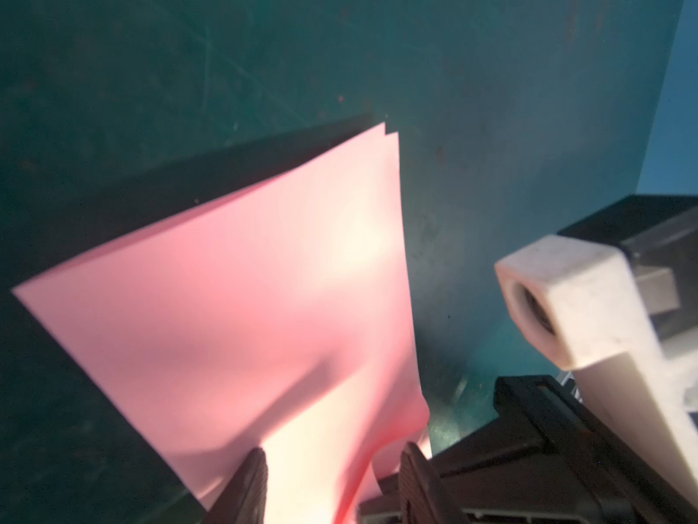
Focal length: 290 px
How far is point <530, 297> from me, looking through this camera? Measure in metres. 0.092
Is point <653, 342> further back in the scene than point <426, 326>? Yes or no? No.
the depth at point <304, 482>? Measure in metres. 0.107
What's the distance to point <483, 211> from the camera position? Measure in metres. 0.157
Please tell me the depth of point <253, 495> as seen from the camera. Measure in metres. 0.071
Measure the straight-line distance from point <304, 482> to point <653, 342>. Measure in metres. 0.114
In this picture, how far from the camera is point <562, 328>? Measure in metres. 0.077
